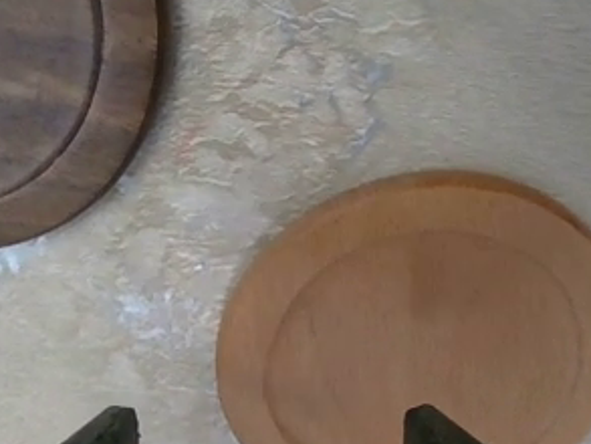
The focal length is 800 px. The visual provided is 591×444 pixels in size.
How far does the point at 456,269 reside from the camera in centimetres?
16.4

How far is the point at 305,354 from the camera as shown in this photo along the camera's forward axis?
17.1 cm

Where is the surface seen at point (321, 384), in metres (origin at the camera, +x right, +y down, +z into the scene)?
(0.006, 0.036, 0.175)

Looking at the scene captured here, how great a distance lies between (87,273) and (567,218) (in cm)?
9.9

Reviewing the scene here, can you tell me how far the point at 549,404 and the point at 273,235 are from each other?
0.076 m

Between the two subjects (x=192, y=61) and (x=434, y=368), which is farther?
(x=434, y=368)

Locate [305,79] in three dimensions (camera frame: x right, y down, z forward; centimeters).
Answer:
(0.2, -2.6, 15.0)

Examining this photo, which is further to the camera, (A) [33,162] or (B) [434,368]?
(B) [434,368]

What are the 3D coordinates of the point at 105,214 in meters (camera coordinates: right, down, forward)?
(-0.038, -0.001, 0.160)

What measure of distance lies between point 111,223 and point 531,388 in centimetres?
10.0

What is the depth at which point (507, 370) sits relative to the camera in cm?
17.6

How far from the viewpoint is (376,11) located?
0.146 m

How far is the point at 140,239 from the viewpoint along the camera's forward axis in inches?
6.42

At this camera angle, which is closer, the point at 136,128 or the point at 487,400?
the point at 136,128

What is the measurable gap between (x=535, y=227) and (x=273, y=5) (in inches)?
2.61

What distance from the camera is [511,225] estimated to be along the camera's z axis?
15.9 cm

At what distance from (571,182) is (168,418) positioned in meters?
0.103

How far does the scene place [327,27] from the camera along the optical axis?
14.6cm

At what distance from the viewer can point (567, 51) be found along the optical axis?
5.91 inches

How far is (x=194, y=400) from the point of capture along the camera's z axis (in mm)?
182

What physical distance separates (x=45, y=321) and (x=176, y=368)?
0.031 m
